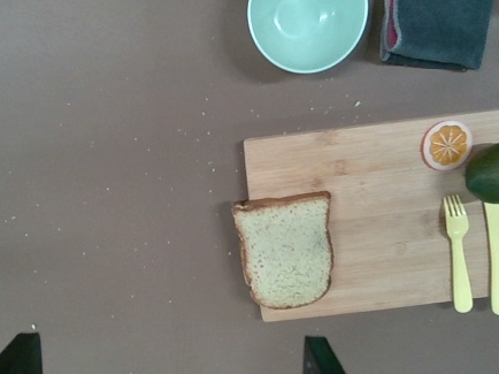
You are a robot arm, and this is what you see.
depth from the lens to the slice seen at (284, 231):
0.522 meters
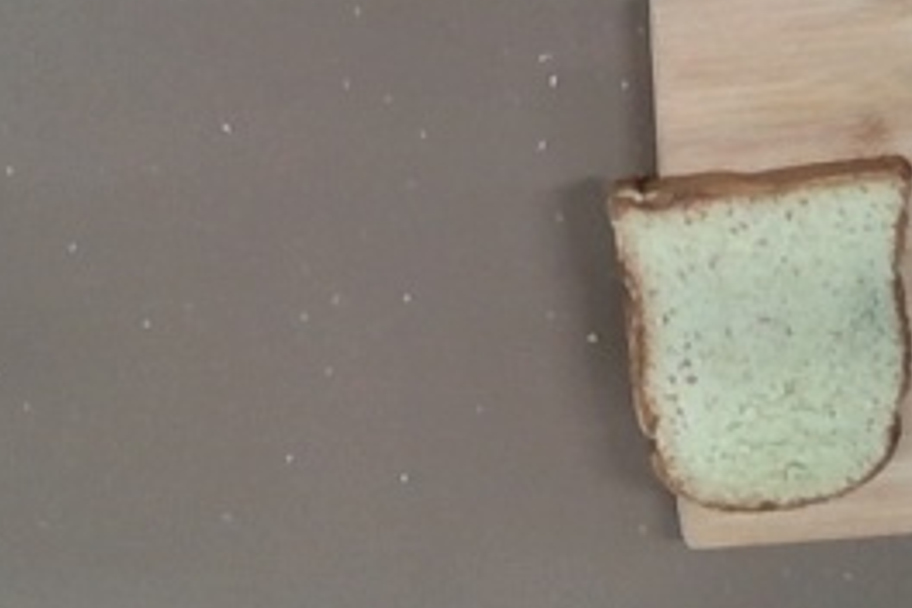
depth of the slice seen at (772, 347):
0.520 meters
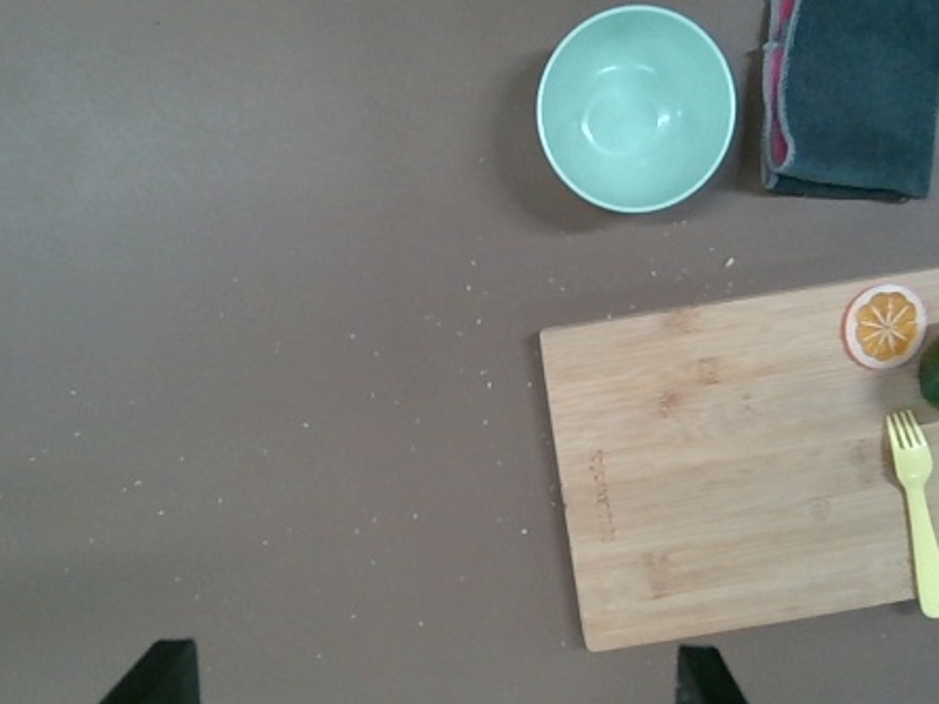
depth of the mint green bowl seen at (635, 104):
0.520 meters
